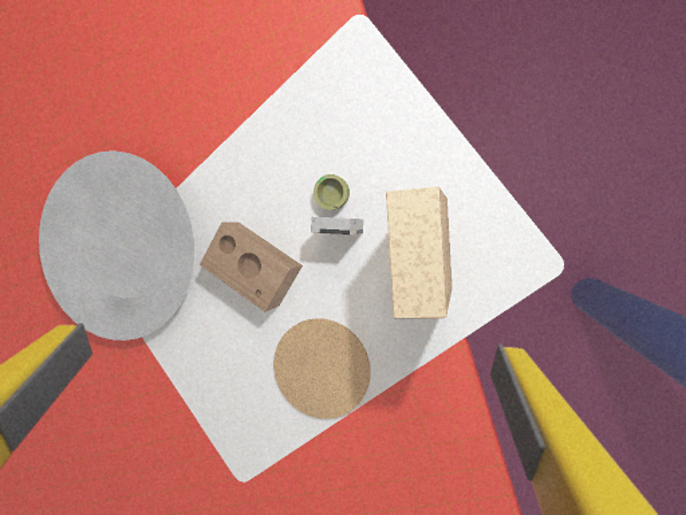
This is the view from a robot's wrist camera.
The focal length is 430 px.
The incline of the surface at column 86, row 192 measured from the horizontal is 21 deg.
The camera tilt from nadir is 16 deg.
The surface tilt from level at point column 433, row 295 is 0 deg.
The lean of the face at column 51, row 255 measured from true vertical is 69 deg.
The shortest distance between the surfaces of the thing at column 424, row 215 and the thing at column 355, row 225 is 5 cm.
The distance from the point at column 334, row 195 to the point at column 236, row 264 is 12 cm.
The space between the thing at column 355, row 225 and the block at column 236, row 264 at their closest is 4 cm.
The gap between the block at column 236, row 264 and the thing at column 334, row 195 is 6 cm.
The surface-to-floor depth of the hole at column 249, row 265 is 1 cm.
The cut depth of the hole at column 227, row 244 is 1 cm.
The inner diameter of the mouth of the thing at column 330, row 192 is 3 cm.
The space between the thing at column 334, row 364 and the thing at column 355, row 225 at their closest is 9 cm.
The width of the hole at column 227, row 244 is 2 cm.
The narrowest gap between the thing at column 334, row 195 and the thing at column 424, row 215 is 6 cm.
